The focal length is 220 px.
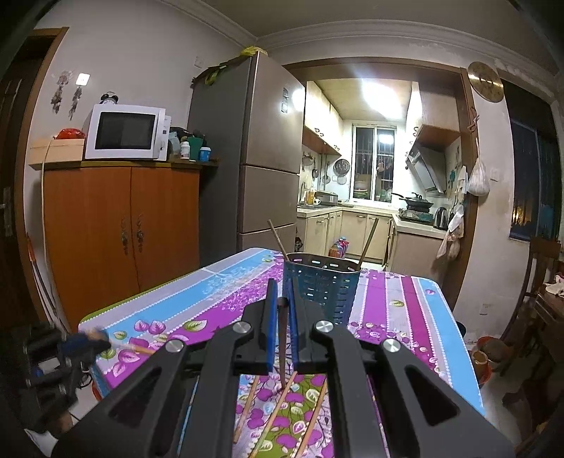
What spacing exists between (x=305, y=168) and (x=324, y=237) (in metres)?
1.13

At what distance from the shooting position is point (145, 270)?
0.86 metres

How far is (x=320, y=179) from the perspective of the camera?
3.60 meters

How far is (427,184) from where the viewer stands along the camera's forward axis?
2195 mm

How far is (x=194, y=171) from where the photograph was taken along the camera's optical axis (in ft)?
3.40

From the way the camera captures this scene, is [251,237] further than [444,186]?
No

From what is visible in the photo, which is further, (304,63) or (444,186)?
(444,186)

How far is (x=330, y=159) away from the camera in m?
3.54

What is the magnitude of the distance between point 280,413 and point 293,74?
2.15 metres

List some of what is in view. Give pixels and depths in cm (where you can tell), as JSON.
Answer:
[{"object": "table", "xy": [416, 317], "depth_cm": 43.2}, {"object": "white microwave", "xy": [125, 132], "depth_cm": 64.8}, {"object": "dark brown chopstick", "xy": [282, 338]}, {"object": "holder", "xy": [321, 289], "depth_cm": 38.1}, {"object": "tall grey fridge", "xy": [254, 159], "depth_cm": 105.4}, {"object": "orange cabinet", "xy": [123, 229], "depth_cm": 73.7}]

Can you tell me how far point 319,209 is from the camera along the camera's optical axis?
2.39m

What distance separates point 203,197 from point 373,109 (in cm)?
281.7

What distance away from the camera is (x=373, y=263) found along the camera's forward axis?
120.21 inches

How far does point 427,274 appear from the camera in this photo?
1481mm

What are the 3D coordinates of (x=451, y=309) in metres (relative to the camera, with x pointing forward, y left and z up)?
(1.191, -1.267, -0.574)

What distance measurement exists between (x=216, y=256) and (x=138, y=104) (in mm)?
1071

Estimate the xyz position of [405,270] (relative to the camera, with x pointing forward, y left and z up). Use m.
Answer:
(1.574, -1.017, -0.312)

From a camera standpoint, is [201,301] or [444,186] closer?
[201,301]
